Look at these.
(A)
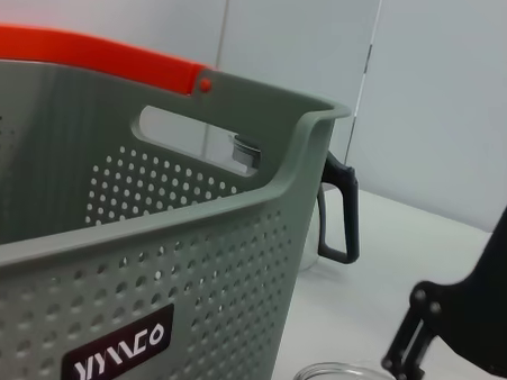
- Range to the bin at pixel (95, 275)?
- 0.25 m
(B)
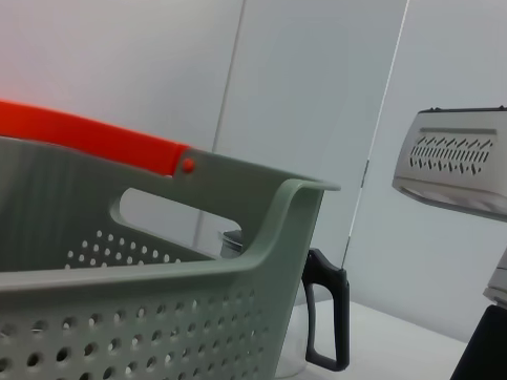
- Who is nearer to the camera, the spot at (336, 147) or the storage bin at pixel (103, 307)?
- the storage bin at pixel (103, 307)
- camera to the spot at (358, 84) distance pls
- 0.85 m
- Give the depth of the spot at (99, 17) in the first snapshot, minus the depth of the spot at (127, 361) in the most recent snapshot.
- 0.32 m
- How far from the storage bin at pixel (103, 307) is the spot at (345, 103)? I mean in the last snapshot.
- 0.67 m
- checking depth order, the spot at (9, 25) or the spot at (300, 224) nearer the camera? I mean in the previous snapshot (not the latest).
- the spot at (300, 224)
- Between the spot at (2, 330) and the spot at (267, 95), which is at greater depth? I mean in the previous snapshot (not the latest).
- the spot at (267, 95)
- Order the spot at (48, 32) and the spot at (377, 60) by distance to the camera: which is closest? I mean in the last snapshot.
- the spot at (48, 32)
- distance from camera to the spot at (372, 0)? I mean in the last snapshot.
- 0.83 m
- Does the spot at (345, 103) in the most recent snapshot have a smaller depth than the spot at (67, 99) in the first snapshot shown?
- no
